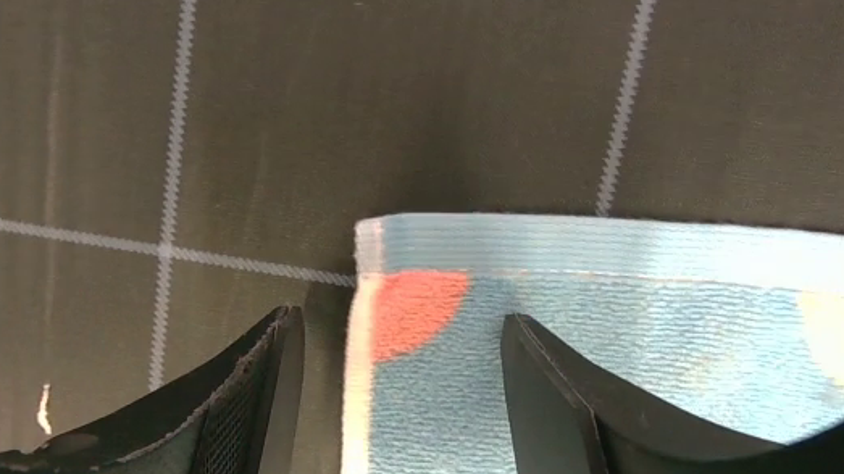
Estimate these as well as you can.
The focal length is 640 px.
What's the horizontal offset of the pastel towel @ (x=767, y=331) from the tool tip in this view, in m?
Best guess: 0.088 metres to the right.
